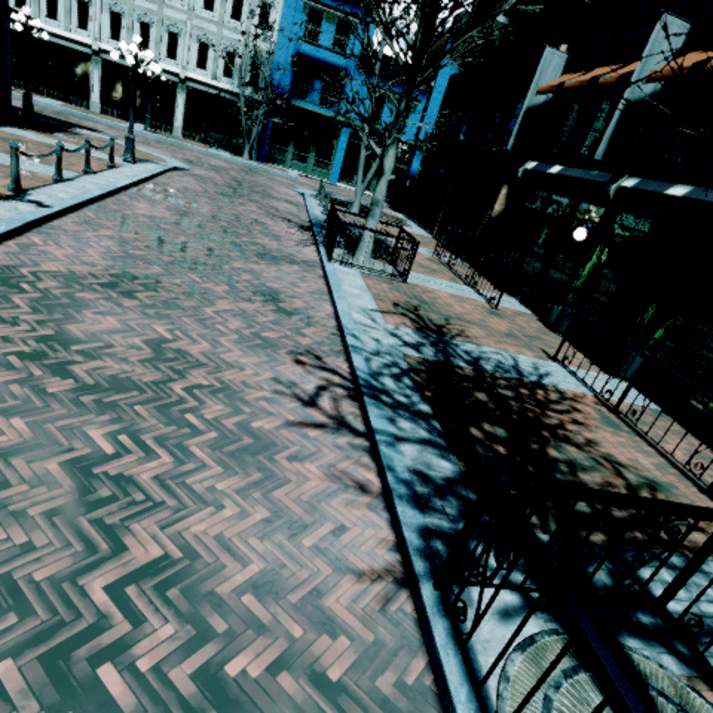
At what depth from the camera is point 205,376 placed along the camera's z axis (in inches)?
211

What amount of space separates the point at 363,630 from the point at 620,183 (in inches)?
484

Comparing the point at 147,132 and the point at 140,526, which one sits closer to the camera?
the point at 140,526

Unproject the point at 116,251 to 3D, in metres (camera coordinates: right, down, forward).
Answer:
(-4.20, -1.80, 8.36)

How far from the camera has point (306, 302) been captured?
8.88 metres

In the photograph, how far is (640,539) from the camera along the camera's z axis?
470 centimetres

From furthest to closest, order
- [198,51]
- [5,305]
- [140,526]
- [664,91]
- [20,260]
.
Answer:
[198,51]
[664,91]
[20,260]
[5,305]
[140,526]

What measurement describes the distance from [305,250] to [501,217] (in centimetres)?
815

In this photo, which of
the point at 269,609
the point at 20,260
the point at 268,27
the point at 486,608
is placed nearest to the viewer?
the point at 486,608

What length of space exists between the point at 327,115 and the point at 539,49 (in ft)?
58.6

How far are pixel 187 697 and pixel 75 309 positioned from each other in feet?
16.6

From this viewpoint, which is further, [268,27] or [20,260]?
[268,27]

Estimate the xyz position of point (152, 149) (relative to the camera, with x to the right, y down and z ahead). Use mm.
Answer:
(-9718, -9740, 23110)

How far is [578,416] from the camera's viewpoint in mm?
7256

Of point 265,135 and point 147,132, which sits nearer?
point 147,132

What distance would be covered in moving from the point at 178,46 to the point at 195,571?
35024 mm

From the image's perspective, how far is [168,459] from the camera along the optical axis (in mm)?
3935

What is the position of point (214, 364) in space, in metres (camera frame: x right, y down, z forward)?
(-1.71, 0.12, 5.68)

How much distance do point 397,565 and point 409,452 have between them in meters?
1.44

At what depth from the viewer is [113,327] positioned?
228 inches

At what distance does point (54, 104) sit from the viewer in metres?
27.4

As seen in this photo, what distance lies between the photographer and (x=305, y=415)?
5.24m

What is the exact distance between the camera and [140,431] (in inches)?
164
